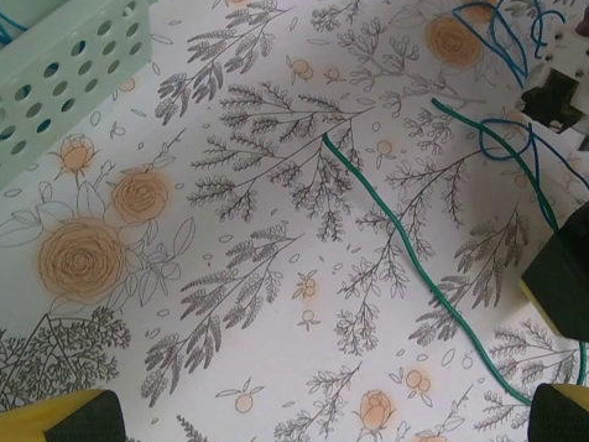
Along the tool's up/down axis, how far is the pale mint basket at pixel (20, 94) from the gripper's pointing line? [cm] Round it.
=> up by 4 centimetres
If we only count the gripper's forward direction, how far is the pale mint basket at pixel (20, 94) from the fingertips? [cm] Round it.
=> approx. 13 centimetres
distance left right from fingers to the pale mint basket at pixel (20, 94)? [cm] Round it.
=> left by 12 centimetres
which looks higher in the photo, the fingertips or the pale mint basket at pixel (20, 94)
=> the pale mint basket at pixel (20, 94)
